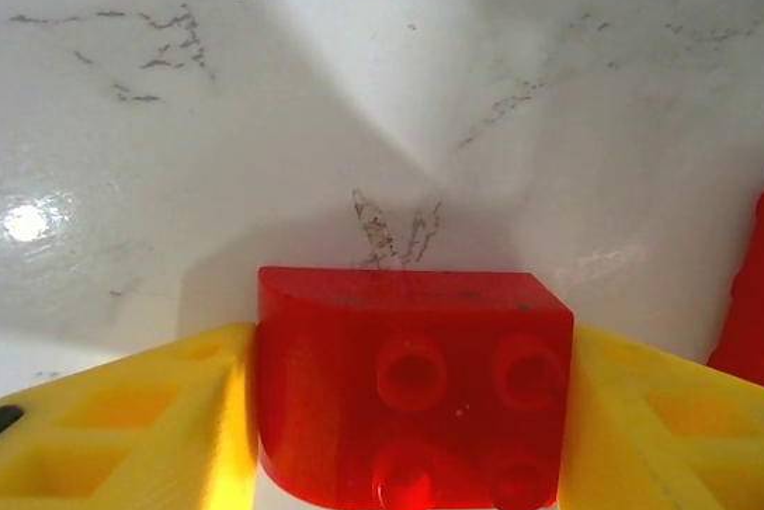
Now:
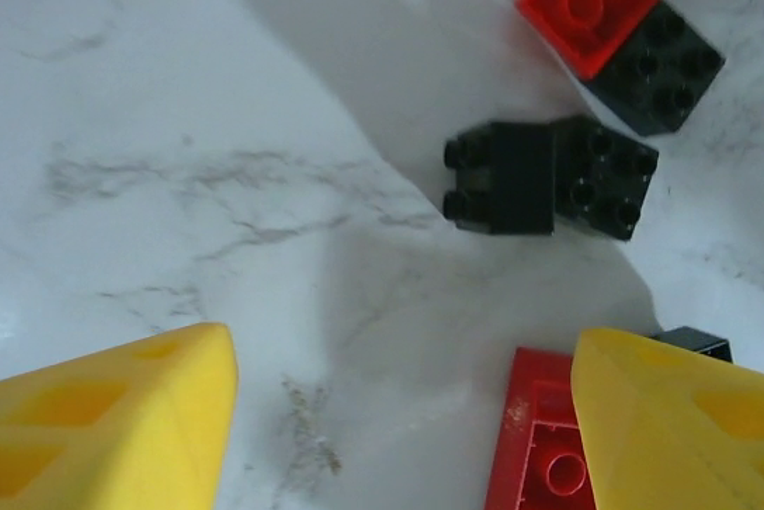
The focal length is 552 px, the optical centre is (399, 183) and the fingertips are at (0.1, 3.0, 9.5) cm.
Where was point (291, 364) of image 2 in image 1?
[372, 172]
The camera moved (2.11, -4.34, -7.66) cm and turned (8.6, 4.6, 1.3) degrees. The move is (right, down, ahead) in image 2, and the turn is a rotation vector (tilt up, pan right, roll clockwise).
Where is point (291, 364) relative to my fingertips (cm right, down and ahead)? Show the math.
Match in image 1: (372, 172)
Lens distortion: small
Corrected for the turn = (372, 172) rotated by (-8.6, -4.6, -1.3) degrees = (328, 257)
Disparity in y = 257 − 364 = -107 px
Pixels from centre = 257 − 183 = 74 px
Depth = (focal length × move down − pixels from centre × move ahead) ÷ disparity = (552 × (-4.34) − 74 × (-7.66)) ÷ (-107) = (-2395.68 − (-566.84)) ÷ (-107) = -1828.84 ÷ (-107) = 17.1 cm
Right of the camera = (x − centre x) × depth ÷ focal length = (291 − 399) × 17.1 ÷ 552 = -3.3 cm
Down from the camera = (y − centre y) × depth ÷ focal length = (364 − 183) × 17.1 ÷ 552 = 5.6 cm
From the fingertips = (right, down, depth) − fingertips = (-3.3, 5.6, 17.1) − (0.1, 3.0, 9.5) = (-3.4, 2.6, 7.6) cm
Between the fingers? no
